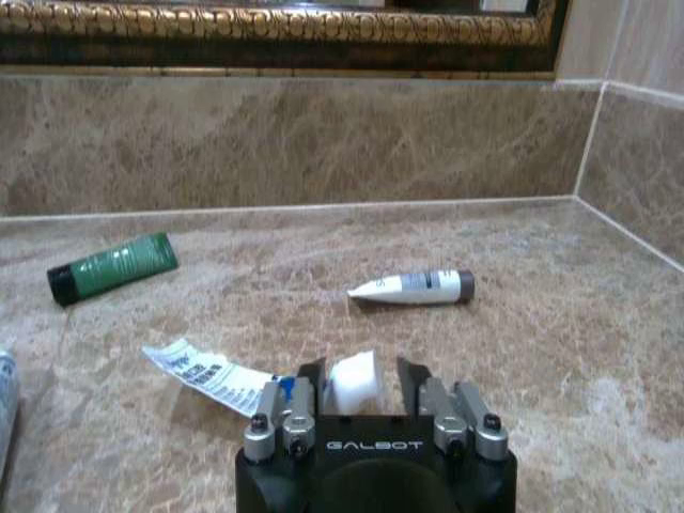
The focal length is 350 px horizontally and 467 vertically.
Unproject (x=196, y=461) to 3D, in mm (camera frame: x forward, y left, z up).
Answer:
(208, 89, -89)

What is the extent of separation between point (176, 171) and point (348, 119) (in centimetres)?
21.8

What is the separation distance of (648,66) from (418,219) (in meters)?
0.309

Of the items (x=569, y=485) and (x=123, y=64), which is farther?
(x=123, y=64)

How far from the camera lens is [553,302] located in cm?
32.9

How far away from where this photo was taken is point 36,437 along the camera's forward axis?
0.707ft

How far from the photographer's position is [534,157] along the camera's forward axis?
0.486m

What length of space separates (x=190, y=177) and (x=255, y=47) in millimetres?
143

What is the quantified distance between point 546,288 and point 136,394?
0.366 m

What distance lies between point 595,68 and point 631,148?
98 millimetres

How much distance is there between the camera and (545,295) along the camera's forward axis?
0.338 meters

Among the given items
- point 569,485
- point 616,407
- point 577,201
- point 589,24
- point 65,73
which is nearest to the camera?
point 569,485

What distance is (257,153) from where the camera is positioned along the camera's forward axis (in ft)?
1.421

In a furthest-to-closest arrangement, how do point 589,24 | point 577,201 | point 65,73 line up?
1. point 577,201
2. point 589,24
3. point 65,73

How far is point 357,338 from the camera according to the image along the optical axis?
288 millimetres

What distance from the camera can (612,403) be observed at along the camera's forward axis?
24.7 cm

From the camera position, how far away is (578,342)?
291 millimetres

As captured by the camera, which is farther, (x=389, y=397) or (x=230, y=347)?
(x=230, y=347)

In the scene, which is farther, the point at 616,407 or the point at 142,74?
the point at 142,74

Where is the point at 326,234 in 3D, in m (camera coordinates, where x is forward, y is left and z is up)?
(0.414, 0.022, 0.025)

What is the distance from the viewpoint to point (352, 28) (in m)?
0.392

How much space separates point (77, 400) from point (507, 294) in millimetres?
358

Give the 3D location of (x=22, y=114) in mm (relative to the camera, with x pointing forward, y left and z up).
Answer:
(384, 357, 123)
